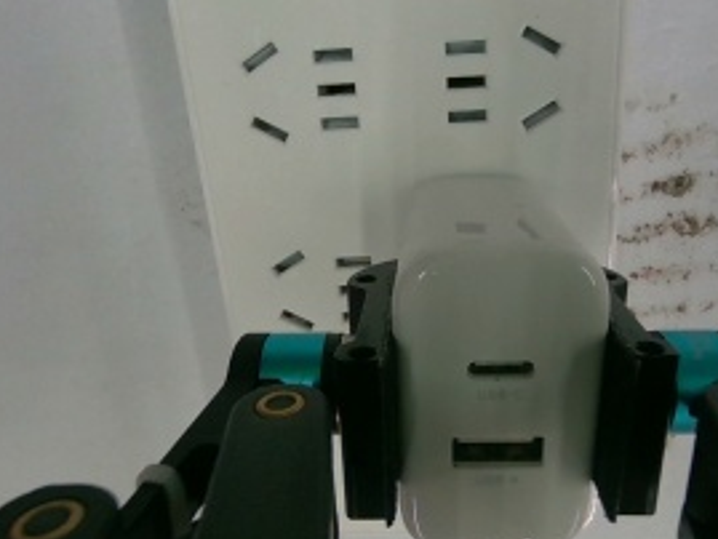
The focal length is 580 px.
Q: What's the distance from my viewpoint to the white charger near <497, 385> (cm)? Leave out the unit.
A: 8.1
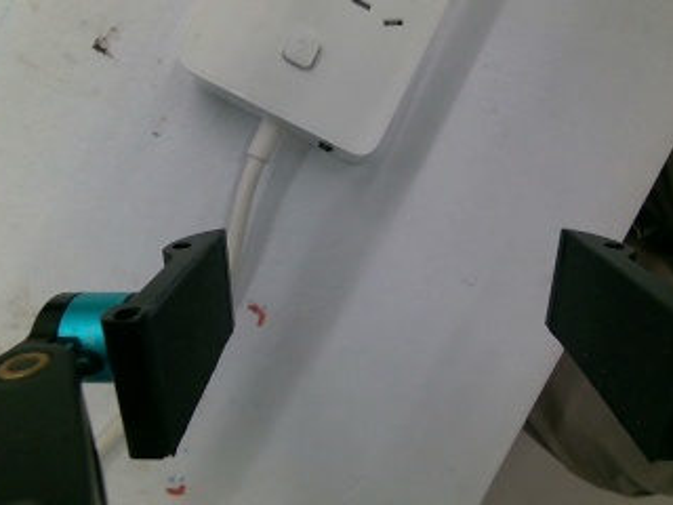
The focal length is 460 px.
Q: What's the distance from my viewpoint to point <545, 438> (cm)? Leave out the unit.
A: 39.5
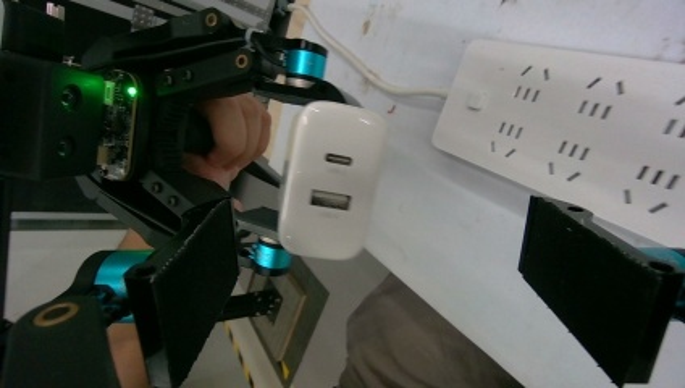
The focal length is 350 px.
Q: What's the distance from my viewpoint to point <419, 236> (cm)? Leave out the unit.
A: 32.8
